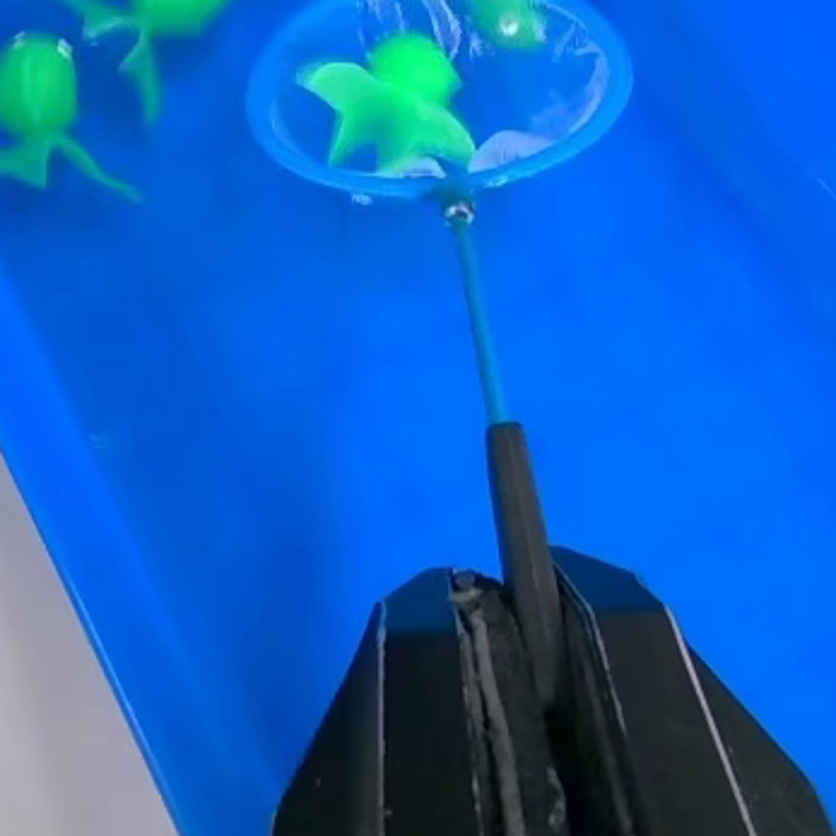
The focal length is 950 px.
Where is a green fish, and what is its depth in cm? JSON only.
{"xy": [32, 80], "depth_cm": 18.5}
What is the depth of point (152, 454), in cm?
18.0
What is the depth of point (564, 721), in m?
0.071
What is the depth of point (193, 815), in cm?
10.7
